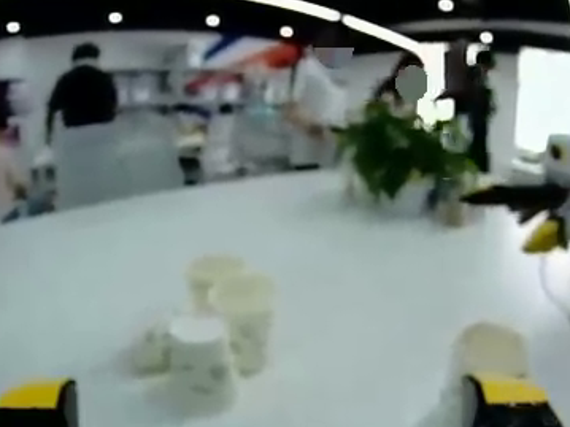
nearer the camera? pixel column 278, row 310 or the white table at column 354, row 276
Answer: pixel column 278, row 310
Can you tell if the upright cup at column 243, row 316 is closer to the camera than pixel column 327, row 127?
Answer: Yes
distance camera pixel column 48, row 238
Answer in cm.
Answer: 65.6
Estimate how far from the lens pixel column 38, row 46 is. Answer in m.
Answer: 3.354
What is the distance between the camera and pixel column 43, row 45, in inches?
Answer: 133.7
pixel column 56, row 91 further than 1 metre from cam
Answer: Yes
